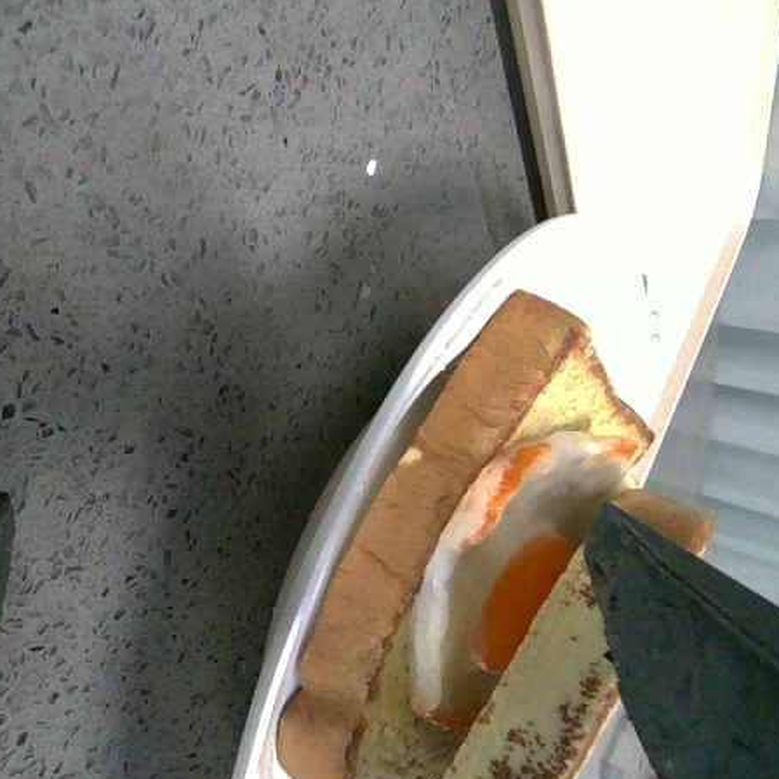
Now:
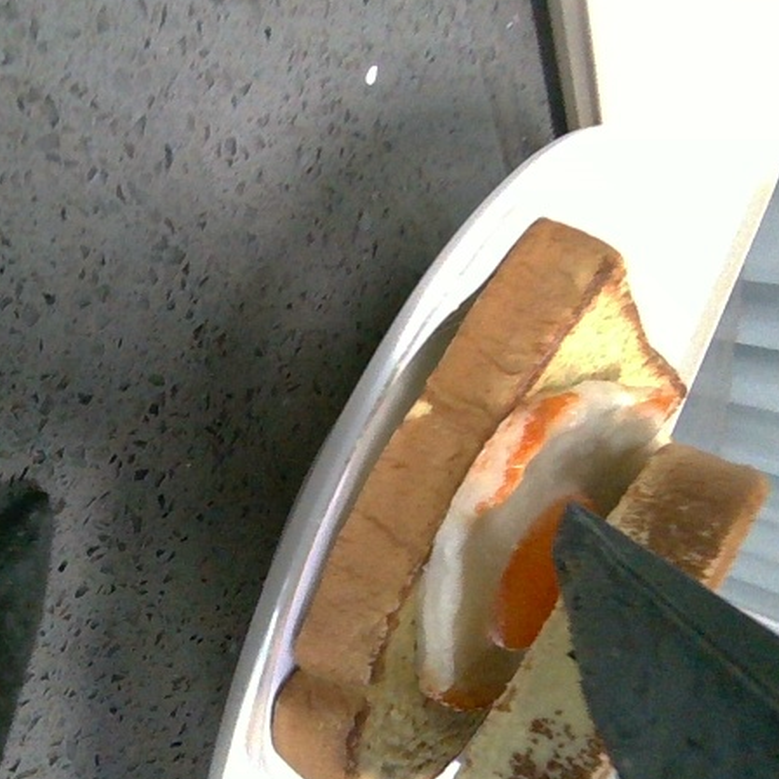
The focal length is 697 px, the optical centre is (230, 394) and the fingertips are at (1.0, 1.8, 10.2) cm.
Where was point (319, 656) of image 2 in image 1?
[320, 676]
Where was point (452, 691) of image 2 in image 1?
[440, 709]
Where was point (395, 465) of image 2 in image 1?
[390, 504]
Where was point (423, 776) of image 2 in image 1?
out of view
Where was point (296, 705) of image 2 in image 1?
[299, 721]
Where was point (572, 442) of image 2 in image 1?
[547, 486]
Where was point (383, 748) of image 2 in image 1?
[378, 763]
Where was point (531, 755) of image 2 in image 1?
[507, 761]
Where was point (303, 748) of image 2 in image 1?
[306, 761]
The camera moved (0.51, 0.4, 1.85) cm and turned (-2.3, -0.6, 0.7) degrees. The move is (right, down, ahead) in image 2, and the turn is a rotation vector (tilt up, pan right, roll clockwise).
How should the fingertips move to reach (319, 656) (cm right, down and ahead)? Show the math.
In image 1: (320, 676)
Lens distortion: small
Corrected for the turn = (320, 676) rotated by (2.3, 0.6, -0.7) degrees = (329, 643)
Shift in y = 643 − 656 = -13 px
Pixels from centre = 643 − 394 = 249 px
Depth = (focal length × move down − pixels from centre × move ahead) / shift = (697 × 0.4 − 249 × 1.85) / (-13) = (278.8 − 460.65) / (-13) = -181.85 / (-13) = 14.0 cm
Right of the camera = (x − centre x) × depth / focal length = (319 − 230) × 14.0 / 697 = 1.8 cm
Down from the camera = (y − centre y) × depth / focal length = (656 − 394) × 14.0 / 697 = 5.3 cm
Offset = (right, down, depth) − fingertips = (1.8, 5.3, 14.0) − (1.0, 1.8, 10.2) = (0.8, 3.5, 3.8) cm
Between the fingers? no
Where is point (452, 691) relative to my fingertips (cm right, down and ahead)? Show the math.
In image 1: (440, 709)
Lens distortion: small
Corrected for the turn = (440, 709) rotated by (2.3, 0.6, -0.7) degrees = (448, 674)
Shift in y = 674 − 691 = -17 px
Pixels from centre = 674 − 394 = 280 px
Depth = (focal length × move down − pixels from centre × move ahead) / shift = (697 × 0.4 − 280 × 1.85) / (-17) = (278.8 − 518) / (-17) = -239.2 / (-17) = 14.1 cm
Right of the camera = (x − centre x) × depth / focal length = (452 − 230) × 14.1 / 697 = 4.5 cm
Down from the camera = (y − centre y) × depth / focal length = (691 − 394) × 14.1 / 697 = 6.0 cm
Offset = (right, down, depth) − fingertips = (4.5, 6.0, 14.1) − (1.0, 1.8, 10.2) = (3.5, 4.2, 3.9) cm
Between the fingers? no
